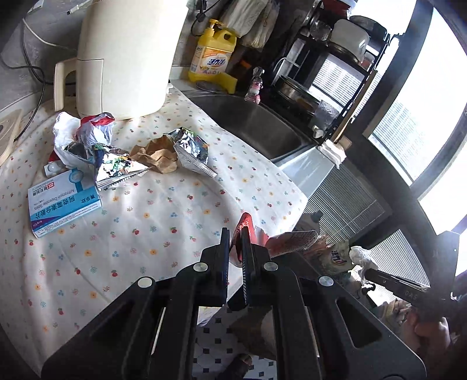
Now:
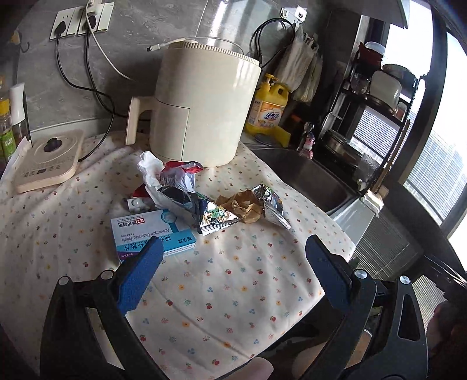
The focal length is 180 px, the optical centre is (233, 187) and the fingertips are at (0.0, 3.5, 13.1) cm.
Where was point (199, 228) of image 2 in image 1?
[95, 183]
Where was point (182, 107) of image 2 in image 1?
[96, 60]
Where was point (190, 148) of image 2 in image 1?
[109, 100]
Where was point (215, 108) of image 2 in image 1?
[130, 53]
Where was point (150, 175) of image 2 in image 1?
[64, 136]
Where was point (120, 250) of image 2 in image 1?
[32, 219]
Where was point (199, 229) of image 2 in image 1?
[96, 184]
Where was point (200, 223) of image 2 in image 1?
[96, 177]
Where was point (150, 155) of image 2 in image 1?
[67, 116]
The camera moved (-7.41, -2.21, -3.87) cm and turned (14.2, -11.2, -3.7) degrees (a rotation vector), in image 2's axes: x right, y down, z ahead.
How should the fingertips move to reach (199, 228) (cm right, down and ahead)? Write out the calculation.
Match in image 1: (95, 183)
Lens distortion: too large to triangulate
Estimated depth ≈ 21.3 cm
Right of the camera ≈ -4.1 cm
Down from the camera ≈ 5.0 cm
Offset = (right, down, depth) - fingertips = (-4.1, 5.0, 21.3) - (0.0, 3.5, 13.1) = (-4.1, 1.5, 8.2) cm
Between the fingers? no
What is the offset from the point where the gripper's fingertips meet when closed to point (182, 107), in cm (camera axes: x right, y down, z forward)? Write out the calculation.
Match in image 1: (96, 60)
Lens distortion: too large to triangulate
Estimated depth ≈ 28.8 cm
Right of the camera ≈ -9.0 cm
Down from the camera ≈ -14.1 cm
Offset = (right, down, depth) - fingertips = (-9.0, -14.1, 28.8) - (0.0, 3.5, 13.1) = (-9.0, -17.6, 15.7) cm
Between the fingers? no
